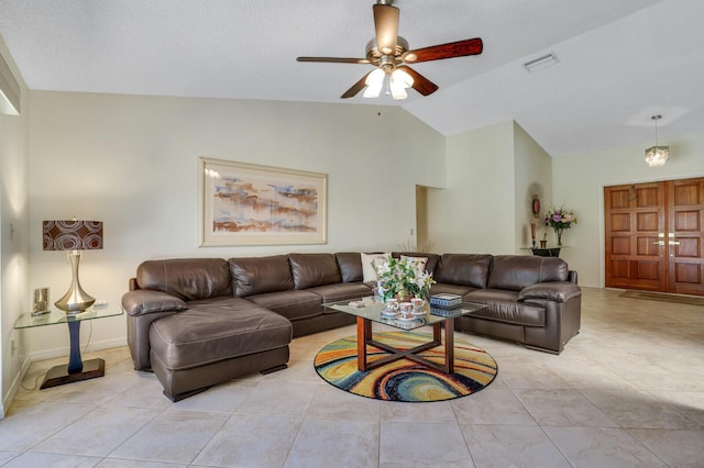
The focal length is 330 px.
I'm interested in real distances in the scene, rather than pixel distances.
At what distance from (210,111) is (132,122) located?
0.81m

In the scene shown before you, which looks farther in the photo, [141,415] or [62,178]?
[62,178]

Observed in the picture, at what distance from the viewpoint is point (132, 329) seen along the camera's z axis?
2.71 metres

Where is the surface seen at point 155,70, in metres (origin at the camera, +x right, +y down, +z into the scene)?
(-1.73, -1.44, 2.94)

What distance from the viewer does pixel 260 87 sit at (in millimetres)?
3682

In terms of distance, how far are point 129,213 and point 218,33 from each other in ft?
6.50

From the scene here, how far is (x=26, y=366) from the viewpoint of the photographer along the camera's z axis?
275 cm

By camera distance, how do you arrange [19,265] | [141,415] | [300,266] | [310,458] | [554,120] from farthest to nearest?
1. [554,120]
2. [300,266]
3. [19,265]
4. [141,415]
5. [310,458]

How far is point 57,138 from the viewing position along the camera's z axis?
120 inches

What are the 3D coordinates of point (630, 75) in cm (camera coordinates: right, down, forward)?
(343, -196, 412)

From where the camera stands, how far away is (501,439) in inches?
70.3

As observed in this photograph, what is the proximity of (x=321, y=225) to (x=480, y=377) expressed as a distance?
2949 millimetres

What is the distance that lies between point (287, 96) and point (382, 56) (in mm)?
2100

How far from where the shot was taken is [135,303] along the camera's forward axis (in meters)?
2.57

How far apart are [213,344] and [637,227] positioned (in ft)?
23.8

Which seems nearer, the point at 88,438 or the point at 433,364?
the point at 88,438

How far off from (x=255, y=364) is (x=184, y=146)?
251 cm

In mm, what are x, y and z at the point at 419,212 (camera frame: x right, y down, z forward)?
(1429, -453, 7070)

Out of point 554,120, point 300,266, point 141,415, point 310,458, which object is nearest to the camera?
point 310,458

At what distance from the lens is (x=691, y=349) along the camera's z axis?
312 centimetres

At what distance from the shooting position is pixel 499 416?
2.01m

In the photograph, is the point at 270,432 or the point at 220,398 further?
the point at 220,398

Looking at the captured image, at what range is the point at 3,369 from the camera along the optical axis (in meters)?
2.07
